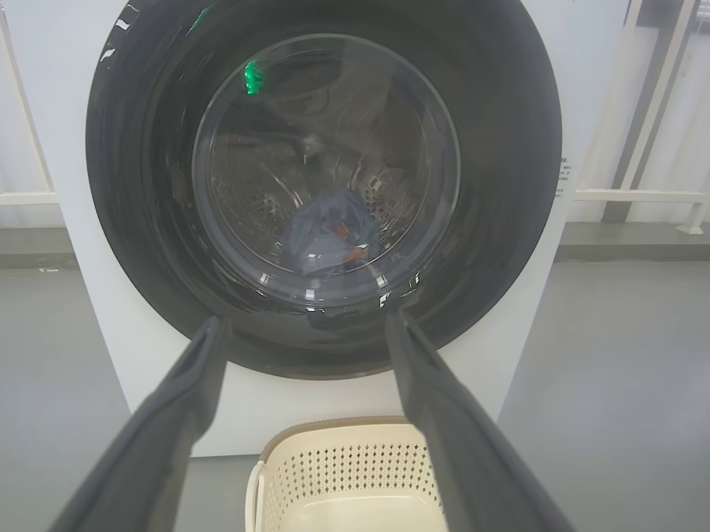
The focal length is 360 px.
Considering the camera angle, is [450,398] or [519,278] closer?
[450,398]

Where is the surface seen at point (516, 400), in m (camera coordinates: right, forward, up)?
(0.337, 0.760, -0.281)

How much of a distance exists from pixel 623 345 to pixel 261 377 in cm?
94.9

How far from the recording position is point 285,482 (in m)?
0.50

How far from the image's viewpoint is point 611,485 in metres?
0.59

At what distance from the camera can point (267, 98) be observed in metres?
0.37

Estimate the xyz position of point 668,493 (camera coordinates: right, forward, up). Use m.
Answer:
(0.514, 0.585, -0.372)

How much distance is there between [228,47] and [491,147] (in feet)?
0.91

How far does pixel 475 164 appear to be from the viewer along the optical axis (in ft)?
1.32

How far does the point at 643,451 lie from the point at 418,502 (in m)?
0.44

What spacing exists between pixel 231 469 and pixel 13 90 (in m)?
1.19

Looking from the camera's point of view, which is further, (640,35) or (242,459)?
(640,35)

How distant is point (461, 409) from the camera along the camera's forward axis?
0.07 m

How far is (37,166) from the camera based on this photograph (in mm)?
1020

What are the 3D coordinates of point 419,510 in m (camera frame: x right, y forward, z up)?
(0.101, 0.537, -0.376)

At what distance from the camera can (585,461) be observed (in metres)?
0.64

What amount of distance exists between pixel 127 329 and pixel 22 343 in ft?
2.13

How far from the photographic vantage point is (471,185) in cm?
41.2

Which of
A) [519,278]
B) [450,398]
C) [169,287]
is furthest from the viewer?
[519,278]

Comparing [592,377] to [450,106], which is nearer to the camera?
[450,106]

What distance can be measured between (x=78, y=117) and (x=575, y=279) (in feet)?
4.72

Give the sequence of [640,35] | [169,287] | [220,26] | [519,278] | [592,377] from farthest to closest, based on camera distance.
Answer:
1. [640,35]
2. [592,377]
3. [519,278]
4. [169,287]
5. [220,26]

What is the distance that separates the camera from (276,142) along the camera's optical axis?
392 millimetres
